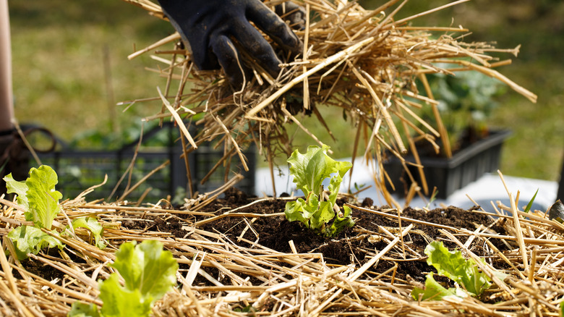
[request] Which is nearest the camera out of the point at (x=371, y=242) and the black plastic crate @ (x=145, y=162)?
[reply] the point at (x=371, y=242)
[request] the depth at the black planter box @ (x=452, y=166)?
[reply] 162.2 cm
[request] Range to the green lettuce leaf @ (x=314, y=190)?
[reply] 84.2 cm
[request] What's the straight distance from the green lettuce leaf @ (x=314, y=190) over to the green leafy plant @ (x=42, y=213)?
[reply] 33.9 cm
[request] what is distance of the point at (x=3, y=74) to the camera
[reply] 125.6 cm
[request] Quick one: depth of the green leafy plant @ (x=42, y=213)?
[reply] 78.4 cm
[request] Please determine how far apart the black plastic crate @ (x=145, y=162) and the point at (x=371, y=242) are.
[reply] 81.3 cm
